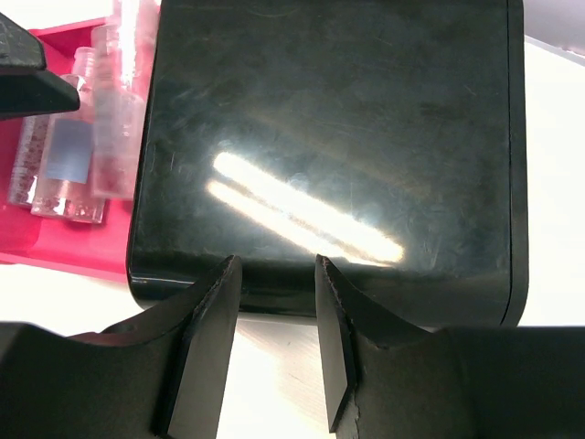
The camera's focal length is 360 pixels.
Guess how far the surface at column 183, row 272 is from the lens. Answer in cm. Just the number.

16.9

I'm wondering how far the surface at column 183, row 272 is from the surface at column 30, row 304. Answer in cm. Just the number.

29.4

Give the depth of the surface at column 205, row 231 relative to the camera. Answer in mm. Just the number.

170

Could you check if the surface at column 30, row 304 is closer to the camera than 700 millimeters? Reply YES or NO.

YES.

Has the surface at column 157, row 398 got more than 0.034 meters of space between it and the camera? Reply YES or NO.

YES.

